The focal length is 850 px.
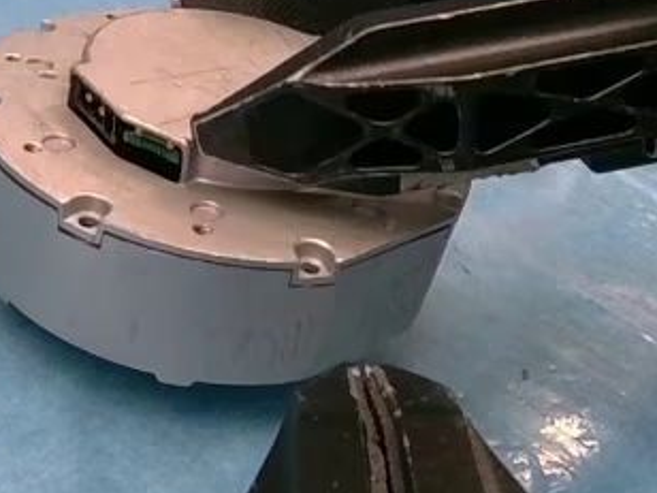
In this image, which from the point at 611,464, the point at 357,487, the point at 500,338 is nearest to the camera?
the point at 357,487

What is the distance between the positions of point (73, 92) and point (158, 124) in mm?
22

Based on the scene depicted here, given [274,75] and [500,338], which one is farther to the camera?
[500,338]

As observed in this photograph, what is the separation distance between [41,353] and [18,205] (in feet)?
0.092

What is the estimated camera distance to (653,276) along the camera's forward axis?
25.0cm

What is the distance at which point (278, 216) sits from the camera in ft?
0.429

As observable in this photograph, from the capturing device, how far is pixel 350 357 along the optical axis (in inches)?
5.29

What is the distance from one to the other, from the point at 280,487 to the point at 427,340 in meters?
0.110

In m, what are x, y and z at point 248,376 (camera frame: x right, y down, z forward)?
(-0.013, 0.022, 0.135)

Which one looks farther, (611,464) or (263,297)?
(611,464)

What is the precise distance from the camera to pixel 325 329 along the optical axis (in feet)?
0.442

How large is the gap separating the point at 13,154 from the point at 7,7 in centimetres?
15.6

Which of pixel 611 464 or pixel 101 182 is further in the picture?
pixel 611 464

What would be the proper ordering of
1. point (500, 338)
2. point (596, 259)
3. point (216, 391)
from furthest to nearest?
1. point (596, 259)
2. point (500, 338)
3. point (216, 391)

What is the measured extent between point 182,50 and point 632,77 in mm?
79

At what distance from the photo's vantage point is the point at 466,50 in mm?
115

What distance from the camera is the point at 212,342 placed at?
0.129 m

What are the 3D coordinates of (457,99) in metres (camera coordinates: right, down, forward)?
(0.017, -0.020, 0.114)

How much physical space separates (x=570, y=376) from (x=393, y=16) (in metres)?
0.106

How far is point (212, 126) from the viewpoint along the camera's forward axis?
12.4 centimetres

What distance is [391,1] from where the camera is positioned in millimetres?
176

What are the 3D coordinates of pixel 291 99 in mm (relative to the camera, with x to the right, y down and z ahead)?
(-5, -20, 118)

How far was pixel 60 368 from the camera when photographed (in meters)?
0.139
